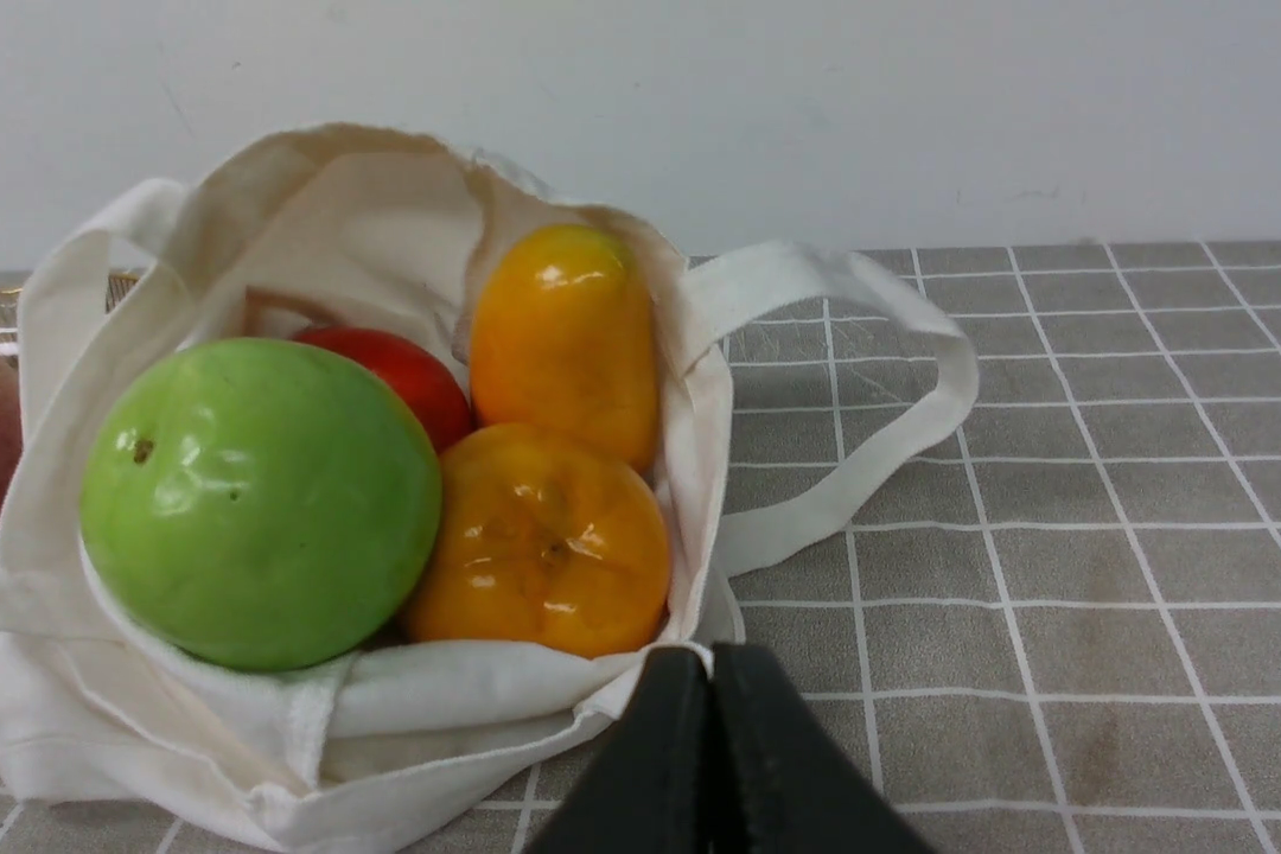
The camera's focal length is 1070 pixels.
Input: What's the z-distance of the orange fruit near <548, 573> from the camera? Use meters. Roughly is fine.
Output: Depth: 0.29 m.
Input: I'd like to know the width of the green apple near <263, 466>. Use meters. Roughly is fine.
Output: Roughly 0.08 m.
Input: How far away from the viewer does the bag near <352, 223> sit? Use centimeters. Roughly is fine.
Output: The depth is 35 cm.
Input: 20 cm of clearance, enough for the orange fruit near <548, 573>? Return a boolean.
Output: True
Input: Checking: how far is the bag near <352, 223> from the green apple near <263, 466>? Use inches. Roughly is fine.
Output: Around 5 in.
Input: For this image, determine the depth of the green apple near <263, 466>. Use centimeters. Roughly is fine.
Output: It's about 24 cm away.
